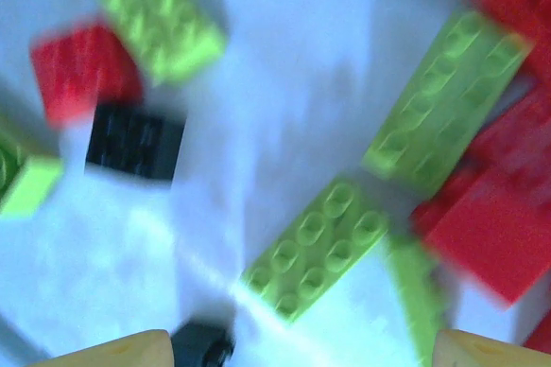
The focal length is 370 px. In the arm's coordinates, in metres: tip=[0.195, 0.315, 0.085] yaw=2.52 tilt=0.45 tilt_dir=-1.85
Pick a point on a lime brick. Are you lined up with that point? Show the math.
Lime brick: at (473, 58)
Going straight down, the gripper lands at: (325, 289)
Offset right in the picture ≈ 0.055 m
Offset up in the picture ≈ 0.090 m
Picture right, in the arm's axes = (cos(yaw), sin(yaw)) = (cos(2.52), sin(2.52)) = (-0.813, 0.582)
Picture up, in the arm's axes = (-sin(yaw), cos(yaw)) = (-0.582, -0.813)
Move = offset right × picture right + offset up × picture up = 0.055 × (-0.813, 0.582) + 0.090 × (-0.582, -0.813) = (-0.097, -0.041) m
New position = tip + move = (0.195, 0.315) + (-0.097, -0.041) = (0.098, 0.274) m
Distance to move = √((-0.097)² + (-0.041)²) = 0.105 m
Lined up (within 0.02 m)? 0.105 ≥ 0.02, so no
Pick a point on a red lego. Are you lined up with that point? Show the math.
Red lego: at (85, 67)
Going straight down, the gripper lands at: (325, 289)
Offset right in the picture ≈ -0.100 m
Offset up in the picture ≈ 0.093 m
Picture right, in the arm's axes = (cos(yaw), sin(yaw)) = (cos(2.52), sin(2.52)) = (-0.813, 0.582)
Picture up, in the arm's axes = (-sin(yaw), cos(yaw)) = (-0.582, -0.813)
Move = offset right × picture right + offset up × picture up = -0.100 × (-0.813, 0.582) + 0.093 × (-0.582, -0.813) = (0.027, -0.134) m
New position = tip + move = (0.195, 0.315) + (0.027, -0.134) = (0.222, 0.181) m
Distance to move = √(0.027² + (-0.134)²) = 0.137 m
Lined up (within 0.02 m)? 0.137 ≥ 0.02, so no
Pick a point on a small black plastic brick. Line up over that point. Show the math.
Small black plastic brick: at (135, 142)
Going straight down, the gripper lands at: (325, 289)
Offset right in the picture ≈ -0.079 m
Offset up in the picture ≈ 0.062 m
Picture right, in the arm's axes = (cos(yaw), sin(yaw)) = (cos(2.52), sin(2.52)) = (-0.813, 0.582)
Picture up, in the arm's axes = (-sin(yaw), cos(yaw)) = (-0.582, -0.813)
Move = offset right × picture right + offset up × picture up = -0.079 × (-0.813, 0.582) + 0.062 × (-0.582, -0.813) = (0.028, -0.096) m
New position = tip + move = (0.195, 0.315) + (0.028, -0.096) = (0.223, 0.219) m
Distance to move = √(0.028² + (-0.096)²) = 0.100 m
Lined up before the move (within 0.02 m)? 0.100 ≥ 0.02, so no
